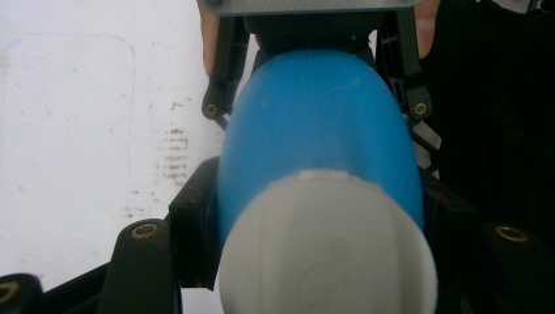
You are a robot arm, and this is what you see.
Which is further off, pixel [242, 208] or pixel [89, 234]? -> pixel [89, 234]
does the white cap near [327, 245] sit further than 10 centimeters away from the lens
Reply YES or NO. -> NO
Work out whether pixel [67, 58] or pixel [282, 33] is the more distant one. -> pixel [67, 58]
Give me the depth of pixel [508, 179]. Give it in cm. -> 33.6 centimeters
